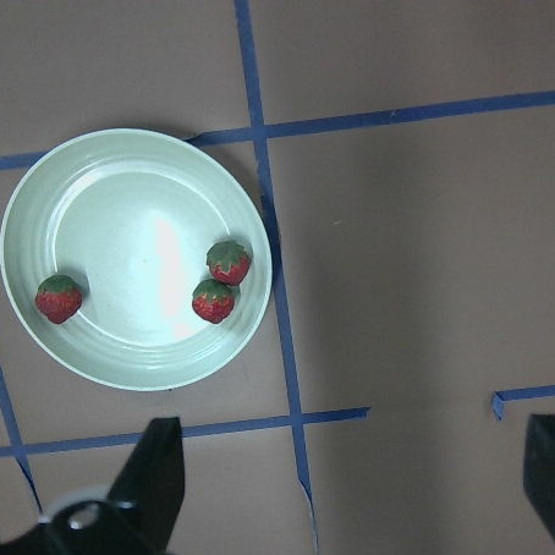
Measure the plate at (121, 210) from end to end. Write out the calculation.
True size ≈ 19.8 cm
Endpoints: (36, 162), (232, 357)
Size in pixels = √((232 − 36)² + (357 − 162)²) = 276 px
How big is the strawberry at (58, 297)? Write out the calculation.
True size ≈ 3.1 cm
Endpoints: (43, 313), (74, 282)
Size in pixels = √((74 − 43)² + (313 − 282)²) = 44 px
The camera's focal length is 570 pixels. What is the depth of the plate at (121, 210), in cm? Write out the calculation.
Distance from the camera = focal length × true size / size in pixels = 570 × 19.8 / 276 = 40.9 cm
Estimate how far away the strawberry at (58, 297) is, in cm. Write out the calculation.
Distance from the camera = focal length × true size / size in pixels = 570 × 3.1 / 44 = 40.2 cm
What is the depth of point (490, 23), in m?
0.40
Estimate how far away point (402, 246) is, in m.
0.45
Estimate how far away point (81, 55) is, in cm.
40.2
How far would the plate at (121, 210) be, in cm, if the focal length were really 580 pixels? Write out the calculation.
Distance from the camera = focal length × true size / size in pixels = 580 × 19.8 / 276 = 41.6 cm
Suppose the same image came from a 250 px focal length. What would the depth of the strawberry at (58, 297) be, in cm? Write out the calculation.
Distance from the camera = focal length × true size / size in pixels = 250 × 3.1 / 44 = 17.6 cm
